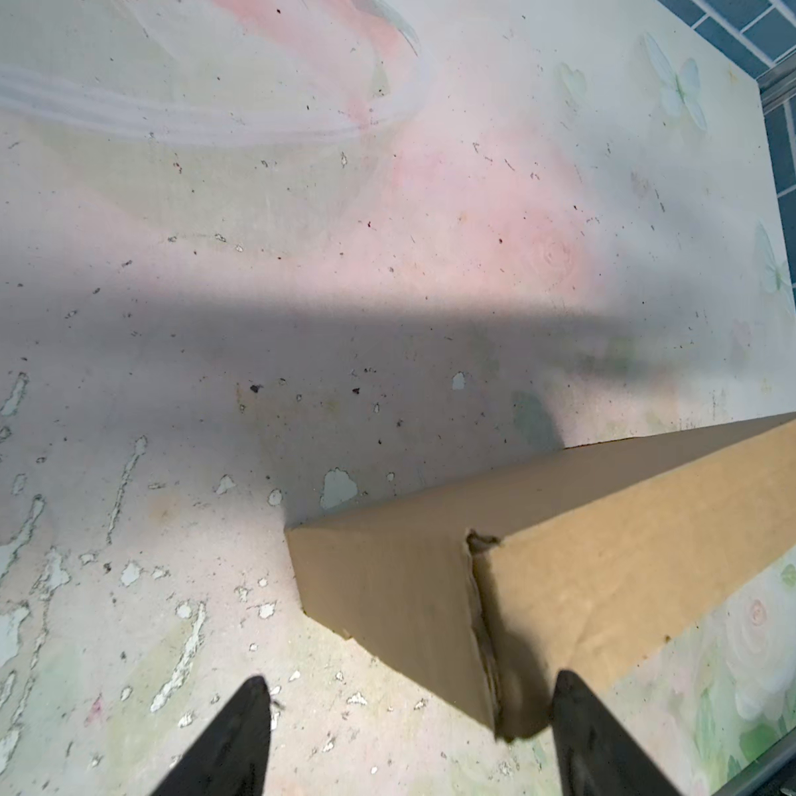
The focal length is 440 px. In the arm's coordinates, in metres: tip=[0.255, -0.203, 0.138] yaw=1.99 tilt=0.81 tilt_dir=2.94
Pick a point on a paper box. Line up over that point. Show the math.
Paper box: pixel (580, 544)
Going straight down, the gripper lands at: (253, 598)
Gap right in the image ≈ 0.039 m
Gap up in the image ≈ 0.028 m
Image right, in the arm's axes = (cos(yaw), sin(yaw)) = (cos(1.99), sin(1.99)) = (-0.407, 0.913)
Image up, in the arm's axes = (-sin(yaw), cos(yaw)) = (-0.913, -0.407)
Move = gap right * image right + gap up * image up = 0.039 * (-0.407, 0.913) + 0.028 * (-0.913, -0.407) = (-0.041, 0.024) m
Target = tip + move = (0.255, -0.203) + (-0.041, 0.024) = (0.214, -0.179) m
Distance to move = sqrt((-0.041)^2 + 0.024^2) = 0.048 m
Already lined up (within 0.02 m)? 0.048 >= 0.02, so no
